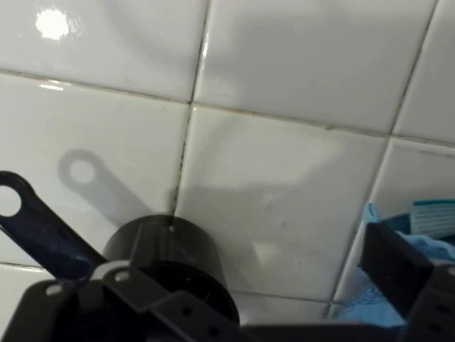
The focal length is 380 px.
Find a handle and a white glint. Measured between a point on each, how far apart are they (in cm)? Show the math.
Handle: at (47, 235), depth ~ 16.9 cm
White glint: at (53, 24), depth ~ 18.2 cm
Offset in the image plane ~ 9.9 cm
Depth offset = 18.2 - 16.9 = 1.3 cm
Distance = sqrt(offset in the image plane**2 + depth offset**2) = sqrt(9.9**2 + 1.3**2) = 10.0 cm
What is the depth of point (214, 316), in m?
0.090
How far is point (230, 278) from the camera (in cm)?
23.7
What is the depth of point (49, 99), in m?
0.195
